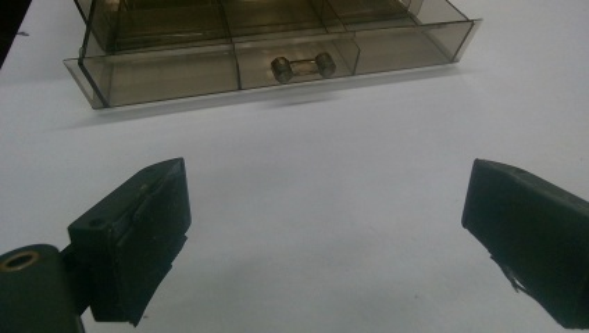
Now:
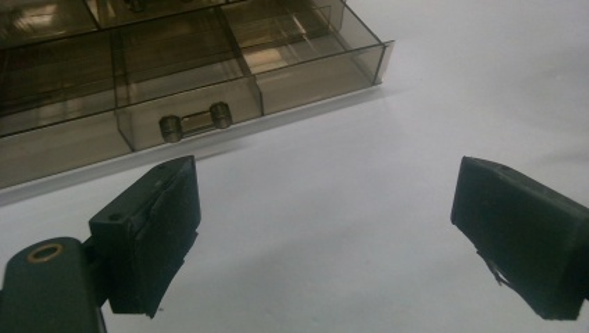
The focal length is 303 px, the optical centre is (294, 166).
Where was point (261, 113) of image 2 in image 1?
[353, 72]
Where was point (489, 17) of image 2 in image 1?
[556, 19]
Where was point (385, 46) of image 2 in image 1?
[473, 23]
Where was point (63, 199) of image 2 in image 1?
[176, 121]
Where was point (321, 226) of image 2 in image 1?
[411, 169]
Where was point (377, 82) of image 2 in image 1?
[455, 60]
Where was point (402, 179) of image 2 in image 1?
[482, 141]
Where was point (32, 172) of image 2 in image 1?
[154, 94]
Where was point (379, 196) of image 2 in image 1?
[463, 152]
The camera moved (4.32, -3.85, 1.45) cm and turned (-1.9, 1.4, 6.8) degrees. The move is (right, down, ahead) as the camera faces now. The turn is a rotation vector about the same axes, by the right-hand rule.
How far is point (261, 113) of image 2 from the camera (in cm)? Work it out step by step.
Match in image 1: (353, 72)
Lens distortion: small
Corrected for the turn = (353, 72) rotated by (1.9, -1.4, -6.8) degrees = (334, 55)
Disparity in x = 334 − 261 = 73 px
Pixels from centre = 334 − 294 = 40 px
Depth = (focal length × move right − pixels from centre × move ahead) ÷ disparity = (303 × 4.32 − 40 × 1.45) ÷ 73 = (1308.96 − 58) ÷ 73 = 1250.96 ÷ 73 = 17.1 cm
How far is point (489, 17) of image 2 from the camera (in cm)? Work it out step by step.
Match in image 1: (556, 19)
Lens distortion: small
Corrected for the turn = (556, 19) rotated by (1.9, -1.4, -6.8) degrees = (528, -20)
Disparity in x = 528 − 489 = 39 px
Pixels from centre = 528 − 294 = 234 px
Depth = (focal length × move right − pixels from centre × move ahead) ÷ disparity = (303 × 4.32 − 234 × 1.45) ÷ 39 = (1308.96 − 339.3) ÷ 39 = 969.66 ÷ 39 = 24.9 cm
